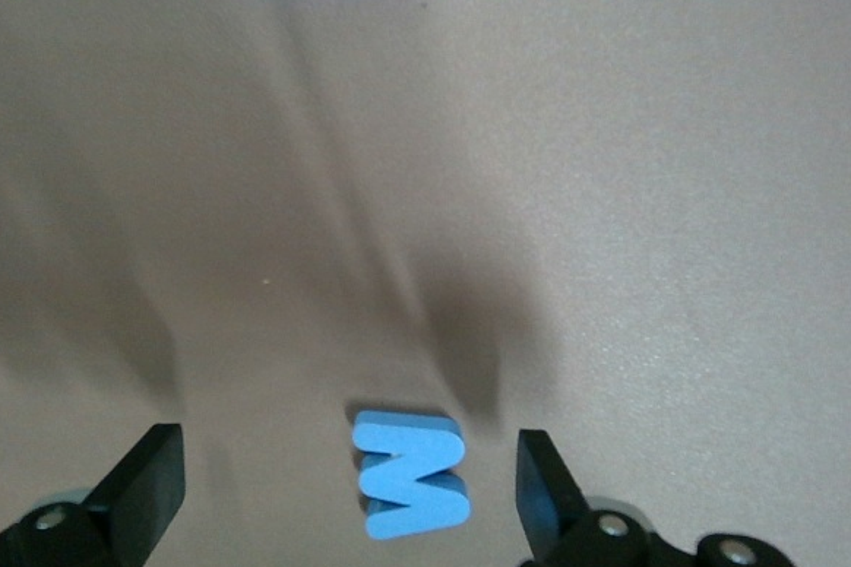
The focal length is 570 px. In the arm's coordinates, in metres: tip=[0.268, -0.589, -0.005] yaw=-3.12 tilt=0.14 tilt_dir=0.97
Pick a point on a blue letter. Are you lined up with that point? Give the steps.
Blue letter: pixel (417, 499)
Where the gripper would land: (354, 447)
Gap right in the image ≈ 0.019 m
Gap up in the image ≈ -0.012 m
Image right, in the arm's axes = (cos(yaw), sin(yaw)) = (cos(-3.12), sin(-3.12)) = (-1.000, -0.022)
Image up, in the arm's axes = (-sin(yaw), cos(yaw)) = (0.022, -1.000)
Move = gap right · image right + gap up · image up = 0.019 · (-1.000, -0.022) + (-0.012) · (0.022, -1.000) = (-0.019, 0.012) m
New position = tip + move = (0.268, -0.589) + (-0.019, 0.012) = (0.249, -0.577) m
Distance to move = √((-0.019)² + 0.012²) = 0.022 m
Lined up (within 0.02 m)? 0.022 ≥ 0.02, so no
